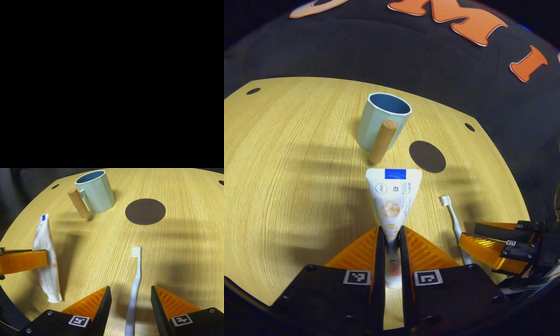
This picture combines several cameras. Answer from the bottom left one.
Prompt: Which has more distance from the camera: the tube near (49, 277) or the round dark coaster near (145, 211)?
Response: round dark coaster

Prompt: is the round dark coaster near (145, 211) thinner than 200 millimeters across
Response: Yes.

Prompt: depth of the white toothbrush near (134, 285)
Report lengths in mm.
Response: 158

